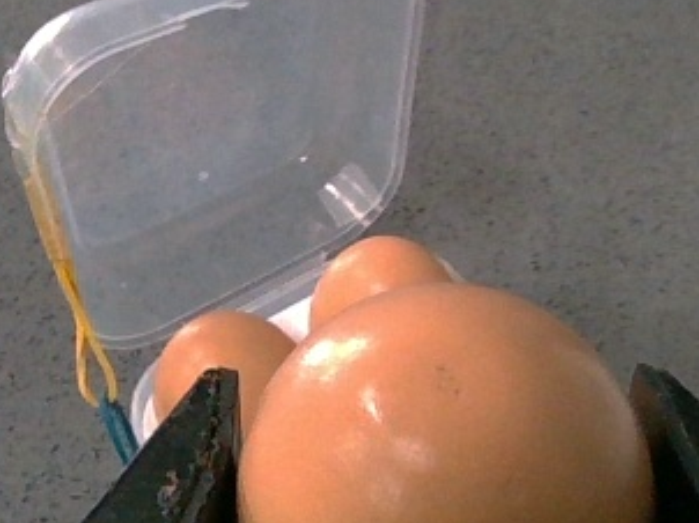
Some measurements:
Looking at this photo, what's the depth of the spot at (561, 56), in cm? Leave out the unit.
42.7

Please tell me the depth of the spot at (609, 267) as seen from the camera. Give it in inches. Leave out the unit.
12.8

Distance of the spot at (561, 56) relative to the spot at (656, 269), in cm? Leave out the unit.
14.4

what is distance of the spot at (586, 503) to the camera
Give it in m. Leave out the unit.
0.078

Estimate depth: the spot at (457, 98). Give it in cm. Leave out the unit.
40.5

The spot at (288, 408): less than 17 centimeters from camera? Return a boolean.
true

